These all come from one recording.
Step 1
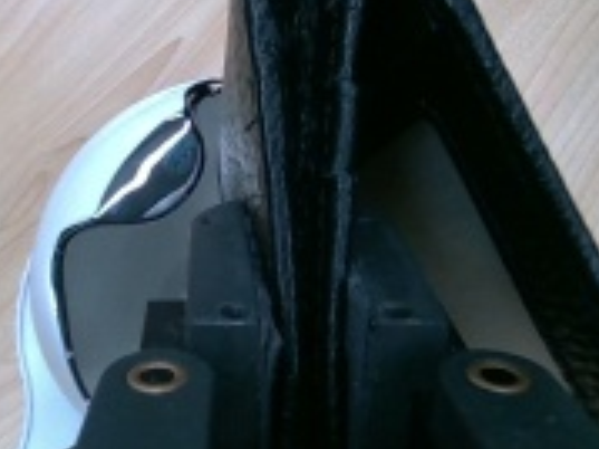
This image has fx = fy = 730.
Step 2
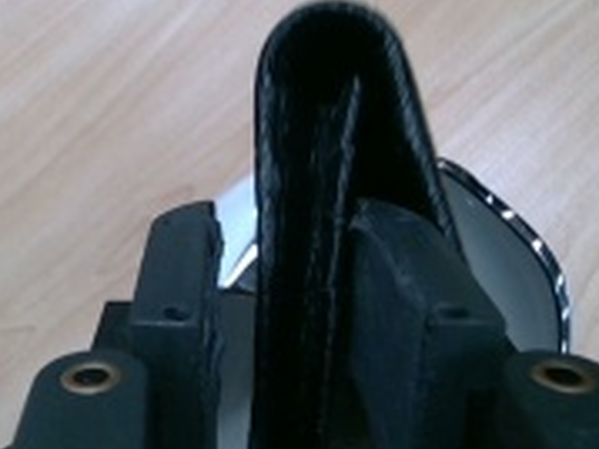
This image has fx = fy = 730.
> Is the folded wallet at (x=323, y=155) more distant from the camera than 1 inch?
yes
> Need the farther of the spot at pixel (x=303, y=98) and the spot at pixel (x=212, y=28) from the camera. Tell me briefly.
Looks like the spot at pixel (x=212, y=28).
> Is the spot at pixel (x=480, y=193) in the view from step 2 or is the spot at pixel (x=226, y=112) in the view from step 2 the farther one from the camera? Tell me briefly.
The spot at pixel (x=226, y=112) in the view from step 2.
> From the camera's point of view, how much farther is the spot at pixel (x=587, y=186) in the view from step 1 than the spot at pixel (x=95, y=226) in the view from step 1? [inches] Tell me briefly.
Around 5.4 inches, I think.
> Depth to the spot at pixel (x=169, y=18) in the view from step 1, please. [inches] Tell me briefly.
About 14.6 inches.
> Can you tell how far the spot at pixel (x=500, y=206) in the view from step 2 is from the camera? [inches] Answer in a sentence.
The camera is 9.5 inches from the spot at pixel (x=500, y=206) in the view from step 2.
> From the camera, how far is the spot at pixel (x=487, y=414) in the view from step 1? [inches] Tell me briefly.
Estimated at 2.6 inches.
